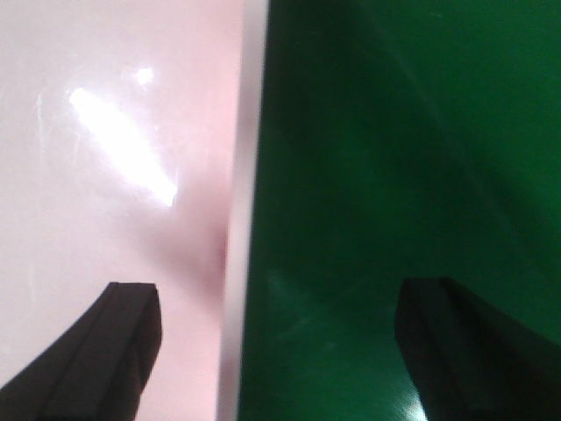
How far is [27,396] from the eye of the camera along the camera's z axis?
0.252 ft

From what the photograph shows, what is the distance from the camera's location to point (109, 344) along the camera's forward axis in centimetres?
9.4

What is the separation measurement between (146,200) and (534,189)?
0.173m

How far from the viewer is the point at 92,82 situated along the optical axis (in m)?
0.185

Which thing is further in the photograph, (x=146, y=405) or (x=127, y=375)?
(x=146, y=405)

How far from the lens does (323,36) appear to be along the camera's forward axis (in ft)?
0.618

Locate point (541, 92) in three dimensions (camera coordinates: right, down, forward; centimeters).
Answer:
(11.1, -4.4, 18.4)

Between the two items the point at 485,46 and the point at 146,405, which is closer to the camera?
the point at 485,46

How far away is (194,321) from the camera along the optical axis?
0.195 meters

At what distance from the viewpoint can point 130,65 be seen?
18.5 centimetres

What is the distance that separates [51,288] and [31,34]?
0.107 m

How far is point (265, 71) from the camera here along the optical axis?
182 mm

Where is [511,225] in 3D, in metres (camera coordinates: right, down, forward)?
(0.103, 0.013, 0.194)

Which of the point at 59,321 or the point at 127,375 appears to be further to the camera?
the point at 59,321

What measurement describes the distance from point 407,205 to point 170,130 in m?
0.110

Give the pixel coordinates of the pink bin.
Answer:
[115, 132]

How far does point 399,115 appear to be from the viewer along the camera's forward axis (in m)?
0.186

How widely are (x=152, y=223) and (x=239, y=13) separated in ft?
0.315
